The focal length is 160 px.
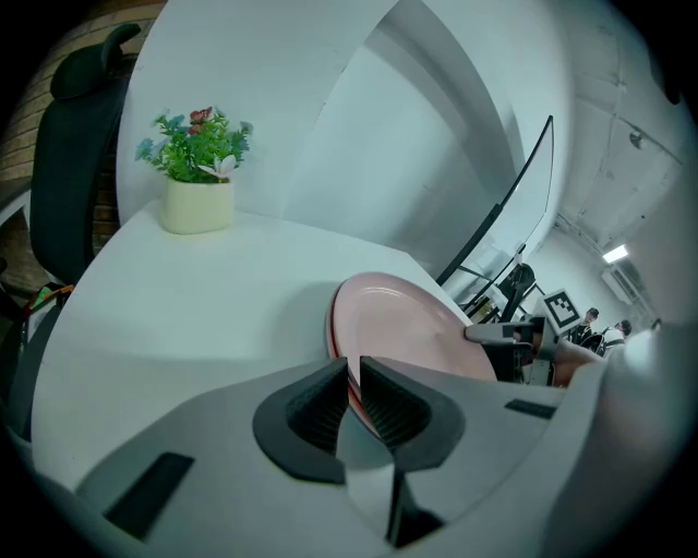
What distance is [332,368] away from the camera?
9.0 centimetres

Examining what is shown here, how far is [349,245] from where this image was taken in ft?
1.430

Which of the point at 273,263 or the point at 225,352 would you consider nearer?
the point at 225,352

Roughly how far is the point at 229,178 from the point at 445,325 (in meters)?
0.414

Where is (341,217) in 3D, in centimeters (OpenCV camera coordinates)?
(-4.4, -24.4, 64.4)

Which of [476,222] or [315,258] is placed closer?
[315,258]

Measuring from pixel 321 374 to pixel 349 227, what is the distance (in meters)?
0.669

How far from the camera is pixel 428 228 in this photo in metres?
0.899

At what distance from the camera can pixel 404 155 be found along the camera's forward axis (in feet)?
1.803

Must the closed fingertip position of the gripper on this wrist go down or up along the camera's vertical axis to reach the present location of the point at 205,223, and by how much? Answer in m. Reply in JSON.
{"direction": "up", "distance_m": 0.138}

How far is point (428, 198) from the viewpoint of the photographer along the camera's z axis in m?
0.749

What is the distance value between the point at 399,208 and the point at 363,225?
0.196m

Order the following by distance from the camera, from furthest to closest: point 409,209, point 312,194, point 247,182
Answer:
1. point 409,209
2. point 312,194
3. point 247,182

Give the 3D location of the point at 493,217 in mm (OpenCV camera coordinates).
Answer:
(583, -250, 539)

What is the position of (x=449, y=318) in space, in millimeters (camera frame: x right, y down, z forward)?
(152, 65, 233)

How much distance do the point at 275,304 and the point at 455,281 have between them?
2.029 metres

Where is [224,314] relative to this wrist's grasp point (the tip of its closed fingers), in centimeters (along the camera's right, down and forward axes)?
(-14.2, -1.5, 3.5)

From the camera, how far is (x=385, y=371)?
0.273 ft

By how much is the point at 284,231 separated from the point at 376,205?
473mm

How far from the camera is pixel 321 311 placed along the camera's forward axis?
21.8 cm

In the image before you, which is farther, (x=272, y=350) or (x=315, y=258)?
(x=315, y=258)

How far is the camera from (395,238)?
850 mm

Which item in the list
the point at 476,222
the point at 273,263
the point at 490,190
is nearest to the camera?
the point at 273,263

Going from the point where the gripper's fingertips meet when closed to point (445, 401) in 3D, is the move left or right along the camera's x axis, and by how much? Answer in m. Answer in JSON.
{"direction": "right", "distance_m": 0.028}

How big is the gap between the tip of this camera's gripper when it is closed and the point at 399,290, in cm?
14.7

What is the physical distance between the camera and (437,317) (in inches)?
9.37

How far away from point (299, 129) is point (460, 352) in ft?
1.576
